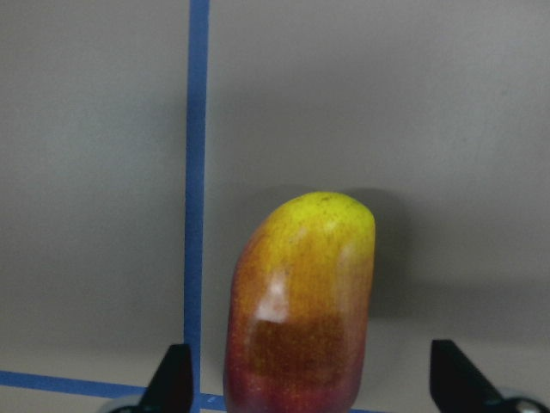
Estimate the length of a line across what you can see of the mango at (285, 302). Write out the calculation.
Physical size ~ 5.8 cm
Opposite edges: (230, 298), (367, 310)
Size in the image = sqrt((367 - 230)**2 + (310 - 298)**2) = 138 px
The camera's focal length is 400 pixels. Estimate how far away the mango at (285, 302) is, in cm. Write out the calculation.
Depth = focal length * physical size / size in the image = 400 * 5.8 / 138 = 16.8 cm
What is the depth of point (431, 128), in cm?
18.8
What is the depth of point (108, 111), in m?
0.201
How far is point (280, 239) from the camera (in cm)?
15.8
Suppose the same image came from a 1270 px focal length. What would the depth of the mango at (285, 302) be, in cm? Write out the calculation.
Depth = focal length * physical size / size in the image = 1270 * 5.8 / 138 = 53.4 cm
